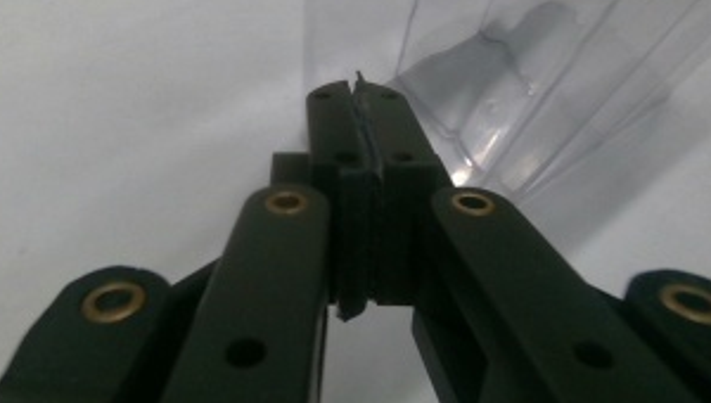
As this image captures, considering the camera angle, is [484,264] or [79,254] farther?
[79,254]

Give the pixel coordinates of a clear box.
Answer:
(572, 22)

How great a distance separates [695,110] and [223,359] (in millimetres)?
196

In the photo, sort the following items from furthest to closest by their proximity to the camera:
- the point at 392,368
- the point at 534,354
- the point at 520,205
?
the point at 520,205 → the point at 392,368 → the point at 534,354

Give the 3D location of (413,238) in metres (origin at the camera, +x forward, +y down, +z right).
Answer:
(0.090, 0.006, 0.010)

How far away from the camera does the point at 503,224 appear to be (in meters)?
0.079

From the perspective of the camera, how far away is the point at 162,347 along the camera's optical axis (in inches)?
2.39

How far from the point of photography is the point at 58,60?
0.170 metres

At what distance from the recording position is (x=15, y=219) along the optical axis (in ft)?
0.467

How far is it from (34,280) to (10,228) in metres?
0.019

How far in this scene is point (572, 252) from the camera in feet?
0.521

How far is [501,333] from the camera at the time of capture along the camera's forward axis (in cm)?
6.2

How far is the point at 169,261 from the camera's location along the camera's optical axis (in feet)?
0.468

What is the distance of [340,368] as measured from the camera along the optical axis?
5.34 inches

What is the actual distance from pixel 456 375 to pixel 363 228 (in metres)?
0.027

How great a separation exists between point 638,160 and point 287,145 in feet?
0.380

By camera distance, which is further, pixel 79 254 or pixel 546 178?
pixel 546 178

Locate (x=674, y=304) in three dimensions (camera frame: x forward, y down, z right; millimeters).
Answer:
(66, 13, 39)
